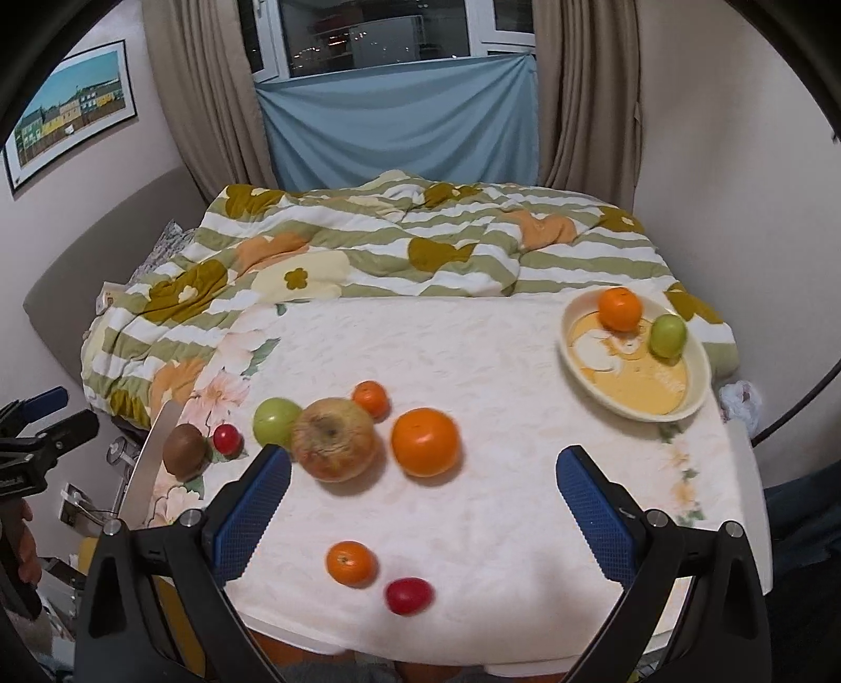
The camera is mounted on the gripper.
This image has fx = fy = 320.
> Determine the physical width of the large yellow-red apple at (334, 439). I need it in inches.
About 2.8 inches.
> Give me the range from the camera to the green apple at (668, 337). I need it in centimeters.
Around 28.3 centimeters.
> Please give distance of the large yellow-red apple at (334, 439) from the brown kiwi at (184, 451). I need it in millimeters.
About 187 millimeters.
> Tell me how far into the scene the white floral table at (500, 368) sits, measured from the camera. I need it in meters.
It's about 0.336 meters away.
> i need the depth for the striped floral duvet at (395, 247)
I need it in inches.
Depth: 31.8 inches.
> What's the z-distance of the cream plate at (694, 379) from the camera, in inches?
Roughly 10.7 inches from the viewpoint.
